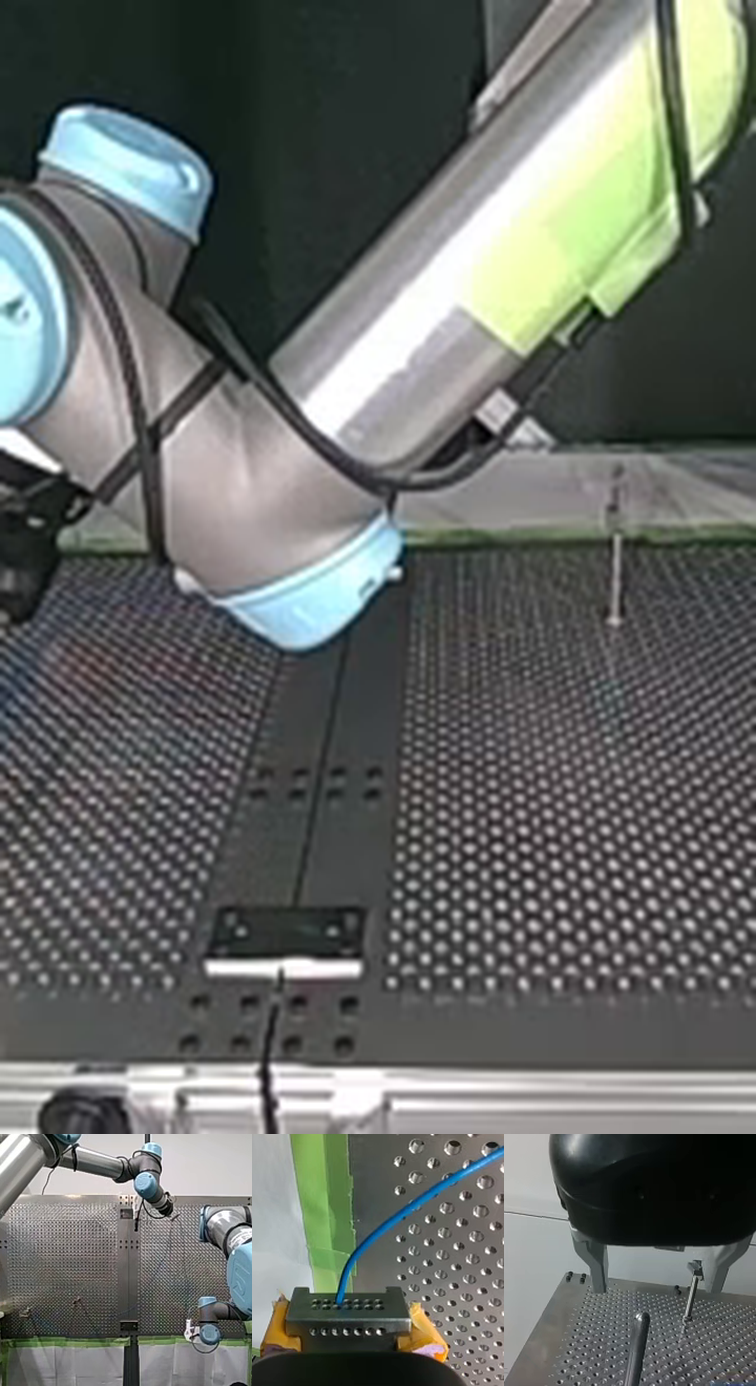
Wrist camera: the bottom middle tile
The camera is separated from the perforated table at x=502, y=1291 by 269 mm.
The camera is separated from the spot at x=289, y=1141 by 234 mm.
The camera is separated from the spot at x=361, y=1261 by 291 mm.
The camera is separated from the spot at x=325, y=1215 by 269 mm.
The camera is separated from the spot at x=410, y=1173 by 224 mm.
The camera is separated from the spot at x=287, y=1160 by 246 mm.
